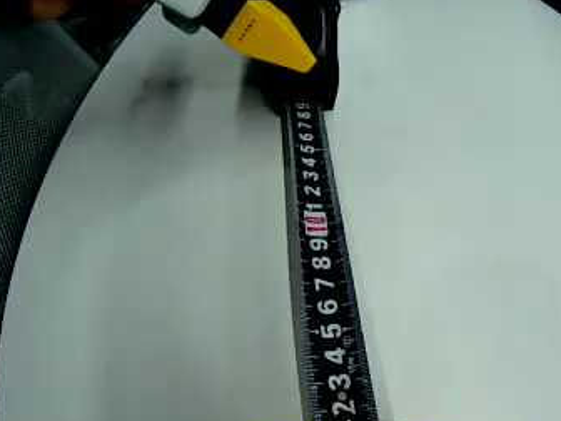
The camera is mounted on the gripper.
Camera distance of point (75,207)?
211 mm
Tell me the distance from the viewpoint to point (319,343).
124 mm
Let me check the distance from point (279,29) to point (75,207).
166 mm
